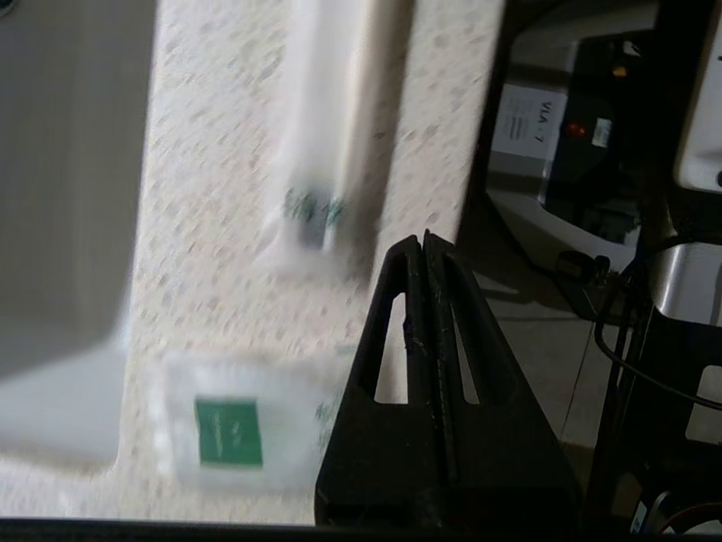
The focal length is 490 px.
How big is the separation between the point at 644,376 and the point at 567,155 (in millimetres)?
550

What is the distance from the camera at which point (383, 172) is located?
0.604 feet

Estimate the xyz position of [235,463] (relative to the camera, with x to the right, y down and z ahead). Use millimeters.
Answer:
(-51, 78, 200)

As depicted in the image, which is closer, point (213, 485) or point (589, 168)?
point (213, 485)

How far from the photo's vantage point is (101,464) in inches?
9.27

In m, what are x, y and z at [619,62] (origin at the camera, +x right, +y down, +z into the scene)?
(0.400, -0.323, 0.741)

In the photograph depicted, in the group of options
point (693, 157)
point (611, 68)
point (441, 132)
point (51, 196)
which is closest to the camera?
point (441, 132)

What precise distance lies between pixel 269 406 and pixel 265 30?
14.3cm

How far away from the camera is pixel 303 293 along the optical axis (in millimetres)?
197

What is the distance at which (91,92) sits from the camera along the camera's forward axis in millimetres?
334

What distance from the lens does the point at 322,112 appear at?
0.18 meters

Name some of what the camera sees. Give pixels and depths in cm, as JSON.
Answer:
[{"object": "square pouch", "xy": [230, 421], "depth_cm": 19.7}]

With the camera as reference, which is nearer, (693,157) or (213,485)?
(213,485)

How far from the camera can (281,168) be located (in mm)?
185

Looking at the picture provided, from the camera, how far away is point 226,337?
0.20 metres

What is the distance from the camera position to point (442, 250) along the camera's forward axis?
0.12 m

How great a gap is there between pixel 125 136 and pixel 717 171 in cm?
37.5

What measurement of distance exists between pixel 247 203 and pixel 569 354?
95.0cm
